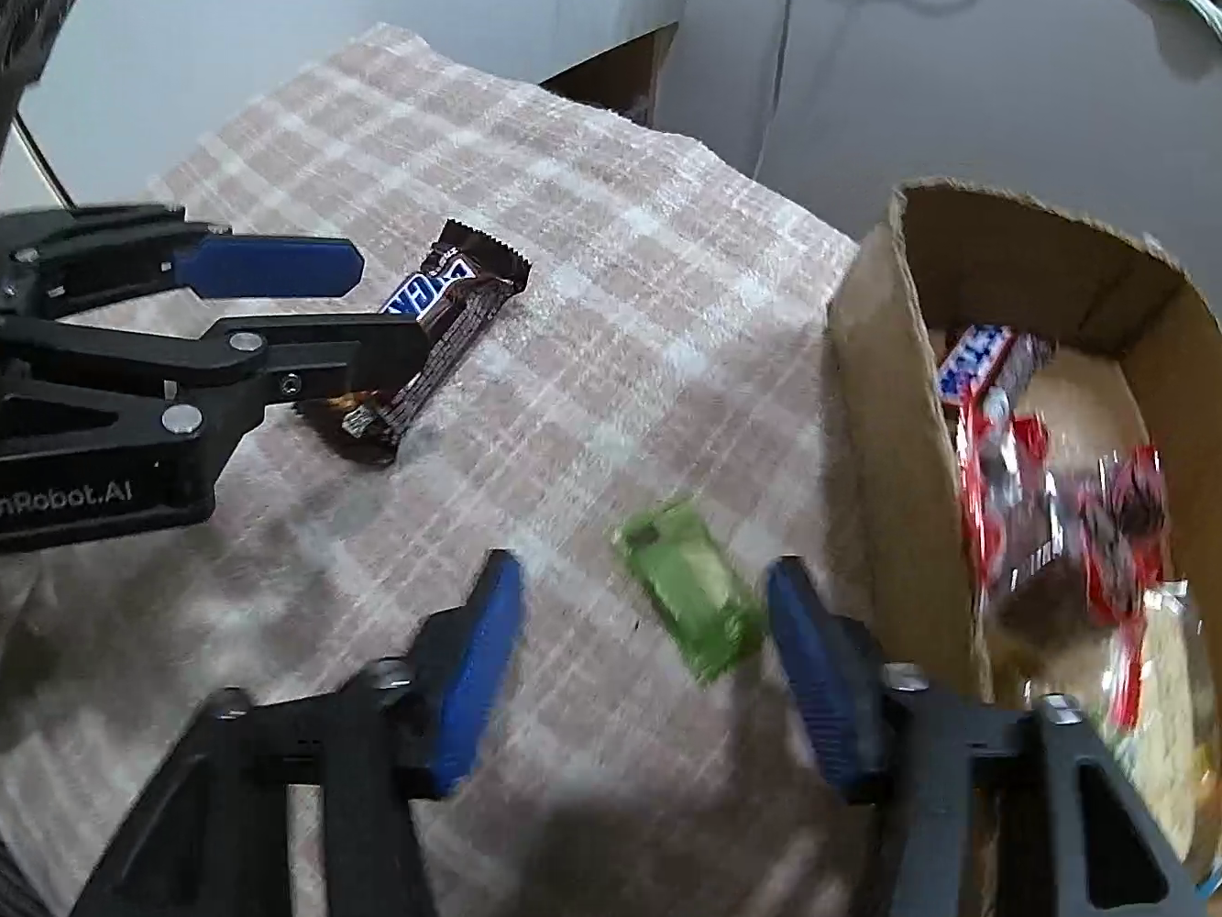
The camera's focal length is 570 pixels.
Q1. Which would be the incorrect pick if the instruction was 'take the one on the left in this view', the small green packet at 690,591 or the bar?
[A] the bar
[B] the small green packet
A1. B

Q2. With a horizontal ruler's zero at the left edge of the photo, which has the larger reading, the bar or the small green packet at 690,591?
[A] the bar
[B] the small green packet
A2. B

Q3. Poking the cardboard box at 892,430 so it moves away from the image's vertical centre line: right or left side?
[A] right
[B] left
A3. B

